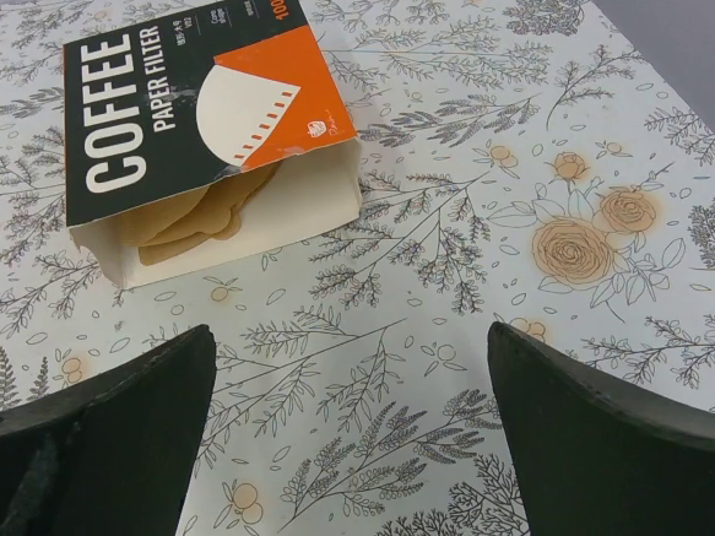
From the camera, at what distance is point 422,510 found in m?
0.189

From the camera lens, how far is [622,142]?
0.902ft

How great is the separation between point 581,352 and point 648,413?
150 millimetres

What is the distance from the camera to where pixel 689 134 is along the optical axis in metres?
0.275

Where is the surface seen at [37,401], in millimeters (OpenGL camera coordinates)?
(-60, -25, -88)

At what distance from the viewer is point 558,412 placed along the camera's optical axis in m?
0.098

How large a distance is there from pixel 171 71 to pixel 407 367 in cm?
19.0

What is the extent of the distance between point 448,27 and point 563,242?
0.185m

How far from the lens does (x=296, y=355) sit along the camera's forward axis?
0.740ft

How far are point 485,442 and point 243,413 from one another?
0.347 ft

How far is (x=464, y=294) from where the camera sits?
23.5 cm

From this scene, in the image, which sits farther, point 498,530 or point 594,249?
point 594,249

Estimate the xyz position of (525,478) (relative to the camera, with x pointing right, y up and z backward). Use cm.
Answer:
(4.2, -5.2, -11.7)

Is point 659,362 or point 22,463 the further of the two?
point 659,362

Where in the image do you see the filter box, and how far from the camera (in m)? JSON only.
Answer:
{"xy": [202, 124], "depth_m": 0.227}

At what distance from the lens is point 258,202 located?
0.266 meters

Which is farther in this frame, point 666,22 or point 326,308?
point 666,22

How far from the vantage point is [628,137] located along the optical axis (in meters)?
0.277
